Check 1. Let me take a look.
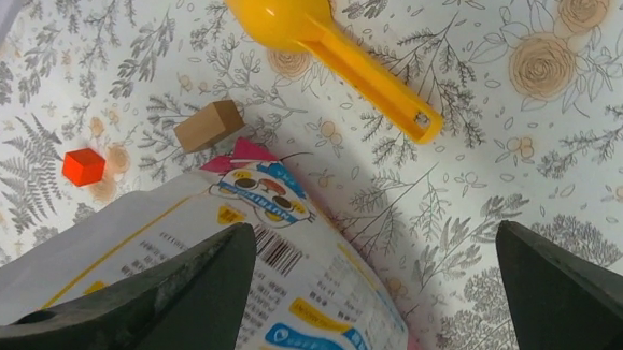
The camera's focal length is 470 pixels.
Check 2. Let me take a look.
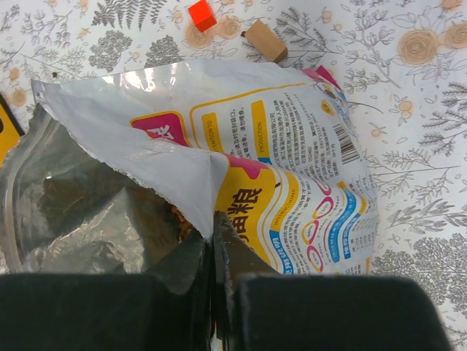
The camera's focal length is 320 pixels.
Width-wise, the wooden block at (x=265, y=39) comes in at 27 mm.
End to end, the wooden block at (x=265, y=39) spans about 55 mm.
